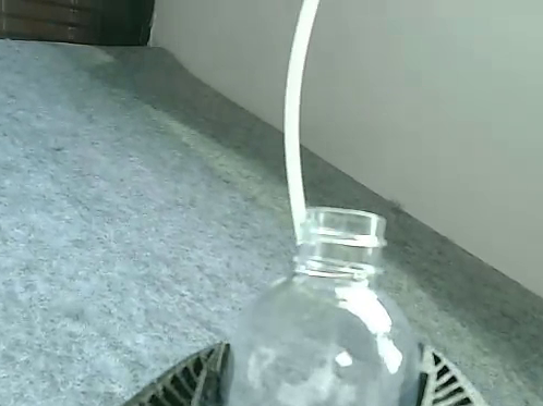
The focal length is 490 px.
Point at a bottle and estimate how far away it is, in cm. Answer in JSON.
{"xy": [322, 385], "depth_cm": 9.9}
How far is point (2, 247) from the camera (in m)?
0.30
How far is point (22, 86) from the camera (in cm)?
49.2
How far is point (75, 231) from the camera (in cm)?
33.5
